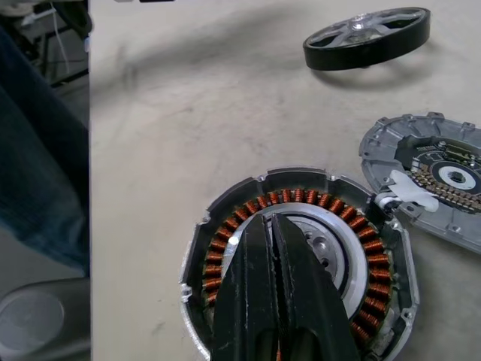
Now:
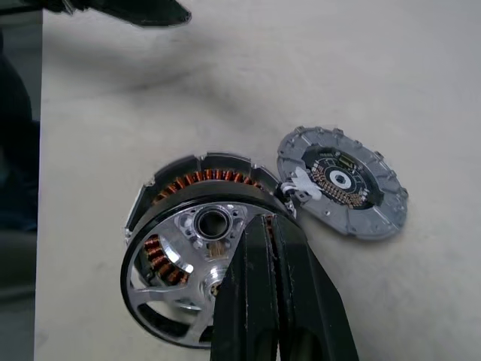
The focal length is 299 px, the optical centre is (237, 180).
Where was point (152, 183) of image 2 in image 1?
[208, 219]
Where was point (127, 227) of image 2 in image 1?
[183, 281]
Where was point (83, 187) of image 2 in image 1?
[137, 232]
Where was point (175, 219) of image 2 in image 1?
hidden
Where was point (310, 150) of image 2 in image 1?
[403, 145]
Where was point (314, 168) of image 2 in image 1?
[415, 168]
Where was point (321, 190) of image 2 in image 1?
[435, 197]
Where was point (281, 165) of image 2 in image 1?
[369, 172]
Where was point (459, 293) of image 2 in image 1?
out of view
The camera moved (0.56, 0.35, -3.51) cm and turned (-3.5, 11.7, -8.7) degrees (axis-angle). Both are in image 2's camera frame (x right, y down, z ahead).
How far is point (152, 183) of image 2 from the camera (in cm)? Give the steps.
Same point in image 1: (208, 219)
Lens distortion: small
Corrected for the turn = (208, 219) rotated by (3.5, -11.7, 8.7) degrees = (140, 192)
Disparity in x = 140 - 152 = -12 px
Pixels from centre = 140 - 237 = -97 px
Depth = (focal length * move right - pixels from centre * move ahead) / disparity = (299 * 0.56 - (-97) * (-3.51)) / (-12) = (167.44 - 340.47) / (-12) = -173.03 / (-12) = 14.4 cm
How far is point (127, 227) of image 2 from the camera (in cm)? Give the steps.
Same point in image 1: (183, 281)
Lens distortion: small
Corrected for the turn = (183, 281) rotated by (3.5, -11.7, 8.7) degrees = (104, 252)
Disparity in y = 252 - 227 = 25 px
Pixels from centre = 252 - 180 = 72 px
Depth = (focal length * move down - pixels from centre * move ahead) / disparity = (299 * 0.35 - 72 * (-3.51)) / 25 = (104.65 - (-252.72)) / 25 = 357.37 / 25 = 14.3 cm
